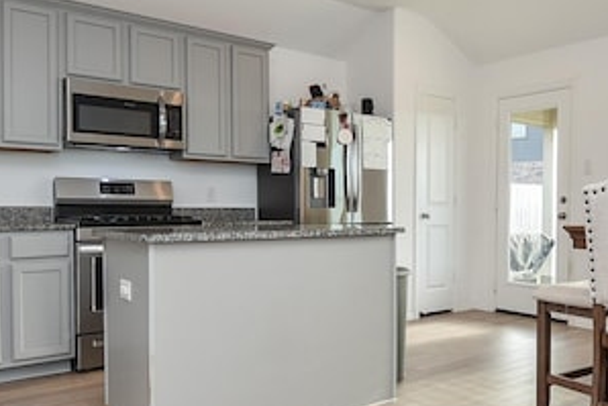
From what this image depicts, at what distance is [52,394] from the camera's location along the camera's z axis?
367cm

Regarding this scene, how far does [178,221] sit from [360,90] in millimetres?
2039

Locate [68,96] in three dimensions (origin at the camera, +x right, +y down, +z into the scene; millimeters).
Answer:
(-1435, -667, 4323)

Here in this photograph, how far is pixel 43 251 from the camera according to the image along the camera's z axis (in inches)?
160

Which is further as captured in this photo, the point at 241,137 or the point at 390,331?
the point at 241,137

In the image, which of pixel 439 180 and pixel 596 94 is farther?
pixel 439 180

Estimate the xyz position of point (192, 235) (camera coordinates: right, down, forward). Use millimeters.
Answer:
(-392, 126, 2436)

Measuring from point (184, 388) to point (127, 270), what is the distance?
1.77 ft

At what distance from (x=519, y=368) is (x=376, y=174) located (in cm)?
210

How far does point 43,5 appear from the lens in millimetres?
4305

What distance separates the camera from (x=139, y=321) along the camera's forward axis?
2.56 m

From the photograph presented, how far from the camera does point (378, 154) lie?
16.8ft

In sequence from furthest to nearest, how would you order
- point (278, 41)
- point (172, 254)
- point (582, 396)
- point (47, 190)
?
1. point (278, 41)
2. point (47, 190)
3. point (582, 396)
4. point (172, 254)

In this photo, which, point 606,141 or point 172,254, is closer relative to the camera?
point 172,254

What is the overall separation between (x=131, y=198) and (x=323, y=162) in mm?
1409

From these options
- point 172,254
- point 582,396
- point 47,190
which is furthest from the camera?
point 47,190

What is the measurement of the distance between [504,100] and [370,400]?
11.6ft

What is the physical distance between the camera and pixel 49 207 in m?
4.61

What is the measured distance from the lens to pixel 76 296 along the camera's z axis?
4123mm

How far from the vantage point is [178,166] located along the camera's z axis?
5048mm

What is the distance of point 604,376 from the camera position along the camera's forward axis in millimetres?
2090

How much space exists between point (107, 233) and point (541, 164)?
383 cm

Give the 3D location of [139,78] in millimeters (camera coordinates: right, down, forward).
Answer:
(-1083, -859, 4623)
